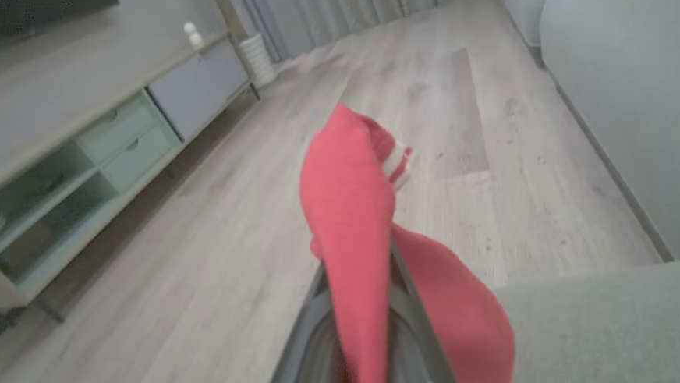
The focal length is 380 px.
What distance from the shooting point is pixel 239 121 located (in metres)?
2.577

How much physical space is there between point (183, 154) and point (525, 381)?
245.5 cm

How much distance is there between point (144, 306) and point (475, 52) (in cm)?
185.6

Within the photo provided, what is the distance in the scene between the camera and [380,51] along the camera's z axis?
103.47 inches

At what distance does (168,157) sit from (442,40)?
1.686 m

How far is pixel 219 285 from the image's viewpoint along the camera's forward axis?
1202 millimetres

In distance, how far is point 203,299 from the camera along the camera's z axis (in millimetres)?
1175

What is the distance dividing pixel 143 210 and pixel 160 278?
2.337ft

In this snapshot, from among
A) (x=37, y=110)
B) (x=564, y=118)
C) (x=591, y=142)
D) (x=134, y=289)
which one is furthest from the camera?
(x=37, y=110)

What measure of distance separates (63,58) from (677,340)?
7.977 ft

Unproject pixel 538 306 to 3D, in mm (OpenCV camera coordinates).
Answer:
(181, 105, 333)

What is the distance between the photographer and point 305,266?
43.59 inches

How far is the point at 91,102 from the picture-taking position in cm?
199.7

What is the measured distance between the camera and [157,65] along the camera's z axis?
2384 millimetres

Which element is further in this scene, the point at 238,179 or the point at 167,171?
the point at 167,171

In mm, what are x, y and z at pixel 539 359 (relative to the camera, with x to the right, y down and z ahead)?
(158, 134, 287)

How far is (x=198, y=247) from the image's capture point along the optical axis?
4.749 feet

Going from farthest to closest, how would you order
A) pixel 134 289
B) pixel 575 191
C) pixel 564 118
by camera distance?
pixel 134 289
pixel 564 118
pixel 575 191

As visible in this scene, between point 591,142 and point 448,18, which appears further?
point 448,18

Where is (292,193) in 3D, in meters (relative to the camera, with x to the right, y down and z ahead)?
(-0.182, 0.006, 1.497)

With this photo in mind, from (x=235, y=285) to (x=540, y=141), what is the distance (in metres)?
1.032

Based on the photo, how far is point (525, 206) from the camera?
0.939 metres
